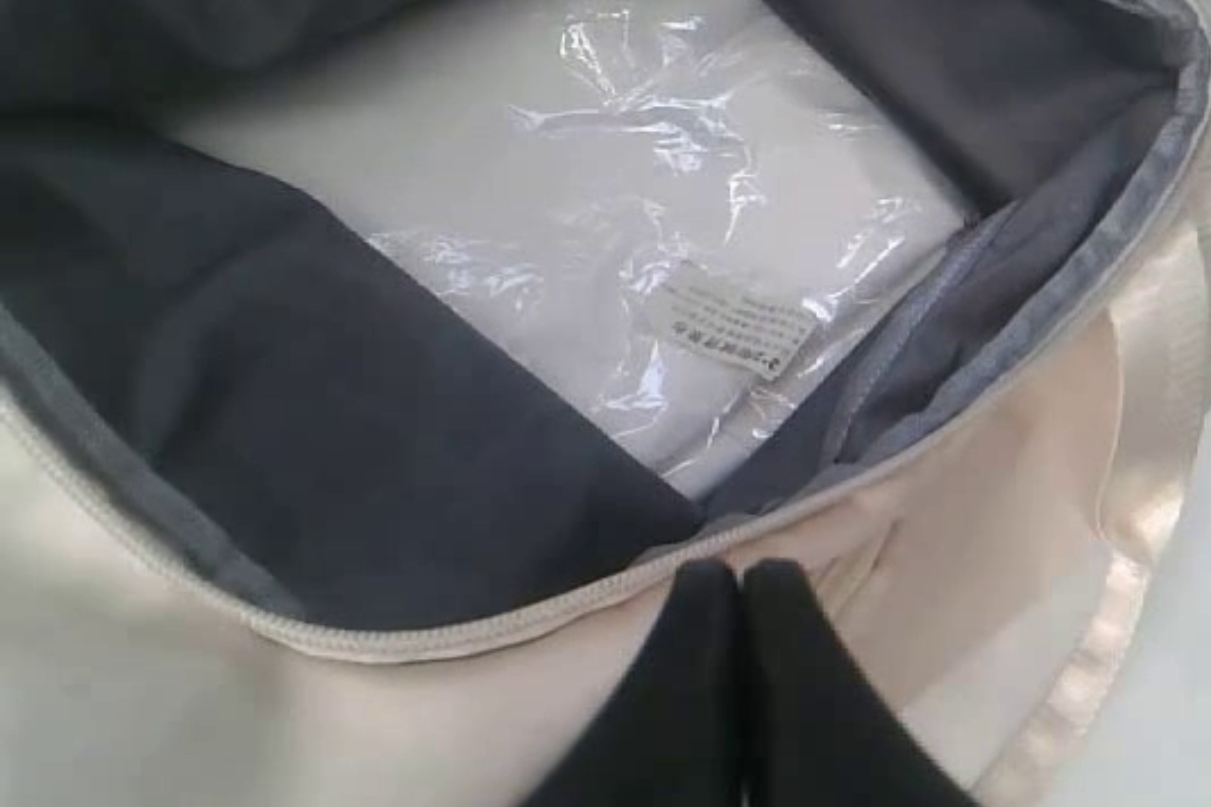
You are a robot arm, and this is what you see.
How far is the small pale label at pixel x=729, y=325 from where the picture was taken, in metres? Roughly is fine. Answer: 0.33 metres
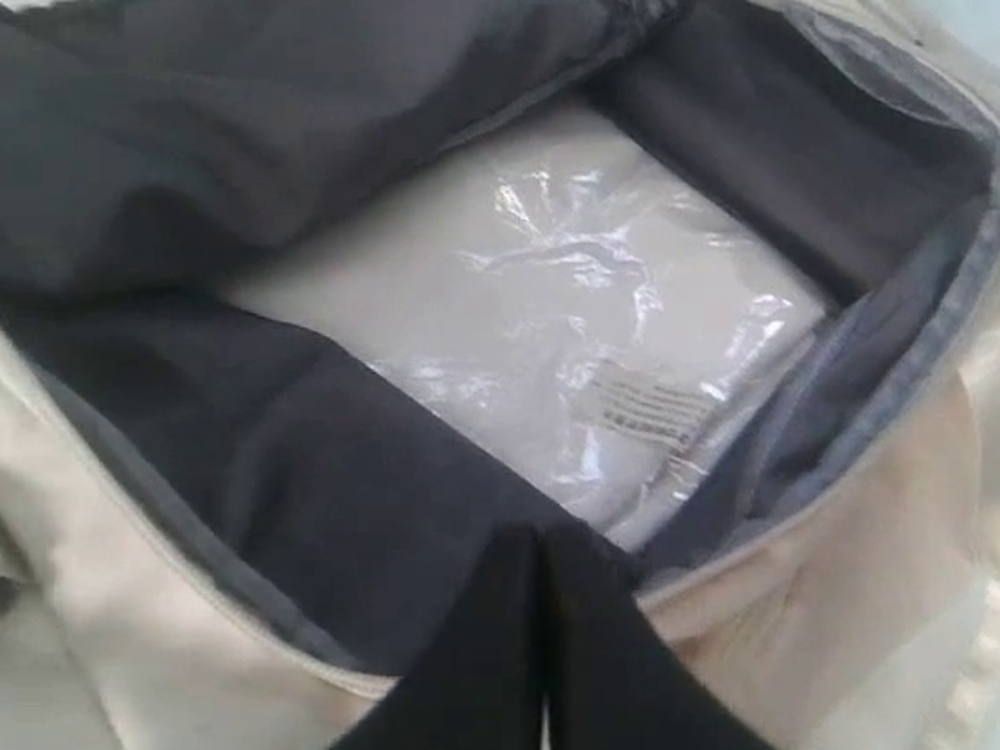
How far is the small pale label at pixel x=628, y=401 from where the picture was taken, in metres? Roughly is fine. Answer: 0.34 metres
